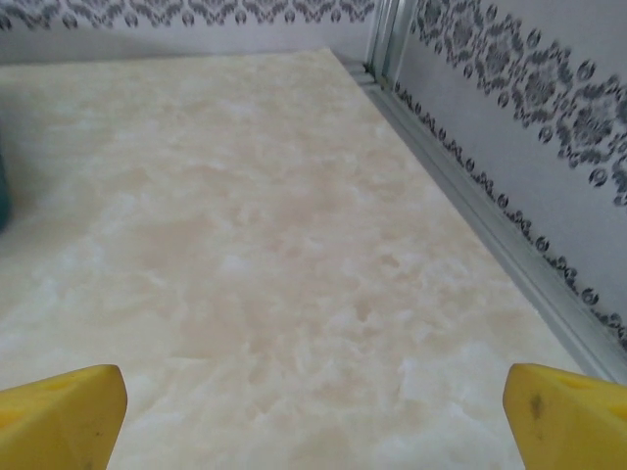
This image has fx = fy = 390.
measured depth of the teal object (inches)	10.2
